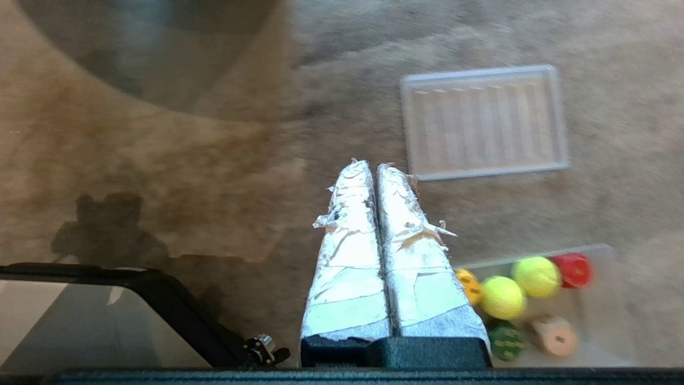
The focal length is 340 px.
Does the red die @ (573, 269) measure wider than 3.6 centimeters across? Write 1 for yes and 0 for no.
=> 1
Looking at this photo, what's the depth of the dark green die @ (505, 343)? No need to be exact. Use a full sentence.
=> The dark green die @ (505, 343) has a depth from the camera of 52 centimeters.
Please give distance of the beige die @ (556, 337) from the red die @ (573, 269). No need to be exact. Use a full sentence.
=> The direct distance between the beige die @ (556, 337) and the red die @ (573, 269) works out to 11 centimeters.
